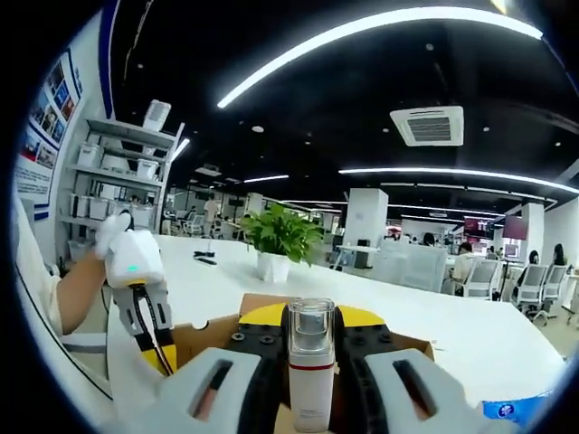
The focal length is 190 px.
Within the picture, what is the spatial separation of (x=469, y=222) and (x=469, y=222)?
1.9cm

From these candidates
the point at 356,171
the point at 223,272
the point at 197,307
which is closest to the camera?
the point at 197,307

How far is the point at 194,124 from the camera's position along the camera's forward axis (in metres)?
3.032

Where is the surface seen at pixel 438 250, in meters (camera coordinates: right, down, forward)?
(0.777, 0.179, 0.914)

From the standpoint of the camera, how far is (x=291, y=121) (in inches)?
114.63

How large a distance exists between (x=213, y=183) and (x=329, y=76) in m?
4.470

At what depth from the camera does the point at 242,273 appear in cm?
82.2

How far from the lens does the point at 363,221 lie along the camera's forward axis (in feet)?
15.142

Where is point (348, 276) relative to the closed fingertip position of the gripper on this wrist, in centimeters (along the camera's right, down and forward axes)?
(24.6, 27.9, 96.2)

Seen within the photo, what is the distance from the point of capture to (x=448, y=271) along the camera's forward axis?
203.3 centimetres

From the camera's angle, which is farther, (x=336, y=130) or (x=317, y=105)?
(x=336, y=130)

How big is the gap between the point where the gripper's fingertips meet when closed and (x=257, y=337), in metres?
0.065

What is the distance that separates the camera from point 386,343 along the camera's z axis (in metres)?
0.065

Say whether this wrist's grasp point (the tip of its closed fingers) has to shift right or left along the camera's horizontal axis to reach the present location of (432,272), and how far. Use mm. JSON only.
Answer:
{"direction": "right", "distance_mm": 715}

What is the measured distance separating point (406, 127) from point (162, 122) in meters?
3.156

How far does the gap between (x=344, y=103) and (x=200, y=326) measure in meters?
2.775

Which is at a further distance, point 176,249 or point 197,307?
point 176,249

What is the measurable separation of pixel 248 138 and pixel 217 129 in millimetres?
702

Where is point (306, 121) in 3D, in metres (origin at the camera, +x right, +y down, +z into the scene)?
(0.008, -1.631, 2.851)

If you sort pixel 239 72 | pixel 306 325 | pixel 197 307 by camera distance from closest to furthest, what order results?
pixel 306 325
pixel 197 307
pixel 239 72

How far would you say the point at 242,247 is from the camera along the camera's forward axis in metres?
1.597

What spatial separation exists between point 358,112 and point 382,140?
0.801m

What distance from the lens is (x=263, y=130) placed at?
10.748ft

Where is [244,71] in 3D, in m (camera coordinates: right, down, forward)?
(-0.784, -1.910, 1.803)

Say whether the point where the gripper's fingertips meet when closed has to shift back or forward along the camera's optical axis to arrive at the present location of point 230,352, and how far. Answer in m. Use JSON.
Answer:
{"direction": "back", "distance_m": 0.070}

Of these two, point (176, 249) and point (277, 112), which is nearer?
point (176, 249)

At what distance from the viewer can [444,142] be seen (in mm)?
2054
